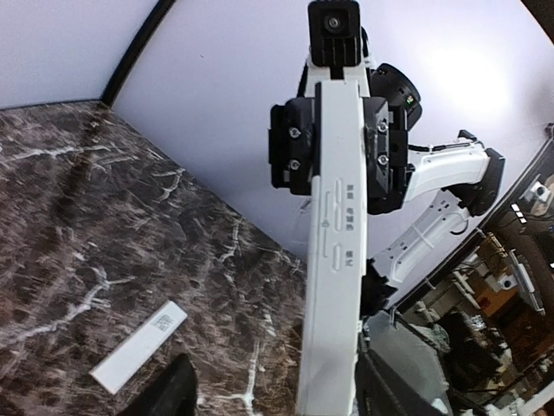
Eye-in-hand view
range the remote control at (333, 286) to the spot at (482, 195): 43.2 cm
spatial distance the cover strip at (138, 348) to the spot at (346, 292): 26.1 cm
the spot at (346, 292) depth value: 11.1 cm
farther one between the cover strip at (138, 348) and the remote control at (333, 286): the cover strip
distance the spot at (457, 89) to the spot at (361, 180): 68.0 cm
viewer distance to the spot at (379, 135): 18.0 cm
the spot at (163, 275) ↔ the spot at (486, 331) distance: 419.6 cm
